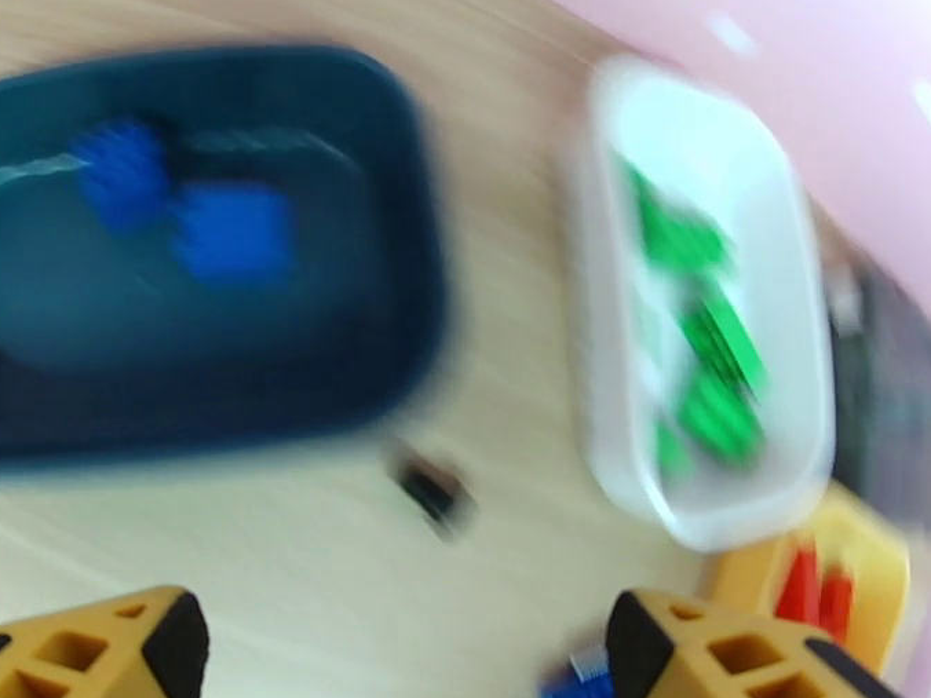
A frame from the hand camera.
Verify: TCP axis passes within 0.62 in of the teal tray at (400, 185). (Y/N) N
How far does the hand need to go straight ahead to be even with the teal tray? Answer in inches. No need to be exact. 7 in
